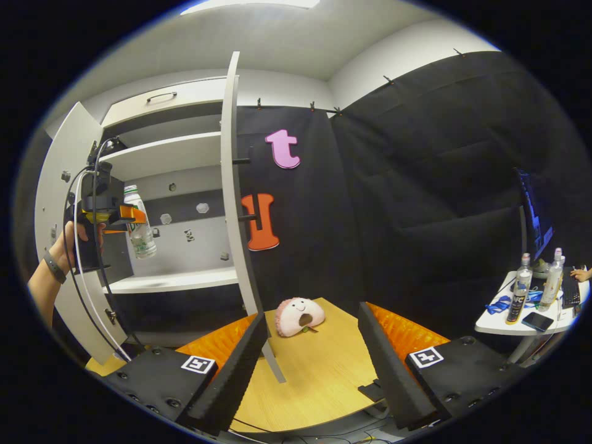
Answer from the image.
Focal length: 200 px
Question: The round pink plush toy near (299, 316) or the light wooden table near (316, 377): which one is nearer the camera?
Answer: The light wooden table.

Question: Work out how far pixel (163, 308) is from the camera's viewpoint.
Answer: 69.0 centimetres.

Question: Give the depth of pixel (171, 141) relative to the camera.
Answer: 44.7 centimetres.

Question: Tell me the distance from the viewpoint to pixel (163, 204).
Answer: 67.6 centimetres.

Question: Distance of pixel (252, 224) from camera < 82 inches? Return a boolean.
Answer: True

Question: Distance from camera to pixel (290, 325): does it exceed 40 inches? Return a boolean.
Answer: False

